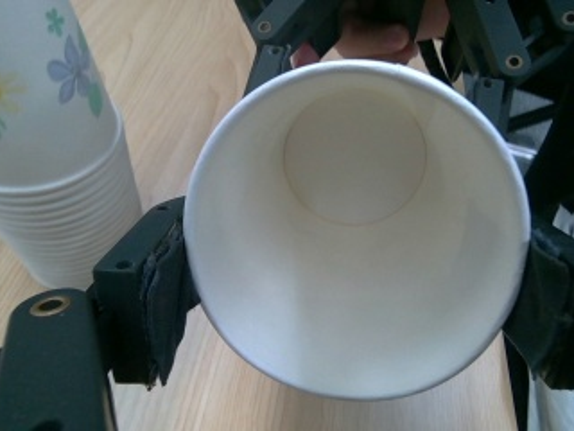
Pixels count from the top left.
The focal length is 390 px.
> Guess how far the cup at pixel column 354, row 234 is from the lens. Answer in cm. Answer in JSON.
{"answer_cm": 14.5}
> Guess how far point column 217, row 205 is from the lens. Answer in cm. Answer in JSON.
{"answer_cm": 9.5}
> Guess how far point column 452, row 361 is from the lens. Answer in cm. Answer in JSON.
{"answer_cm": 8.5}
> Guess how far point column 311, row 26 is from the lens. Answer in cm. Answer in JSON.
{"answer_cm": 14.5}
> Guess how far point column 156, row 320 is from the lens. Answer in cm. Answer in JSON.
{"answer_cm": 7.8}
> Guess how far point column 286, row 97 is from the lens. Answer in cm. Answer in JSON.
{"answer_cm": 8.7}
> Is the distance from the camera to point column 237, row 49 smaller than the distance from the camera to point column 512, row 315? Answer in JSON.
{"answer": false}
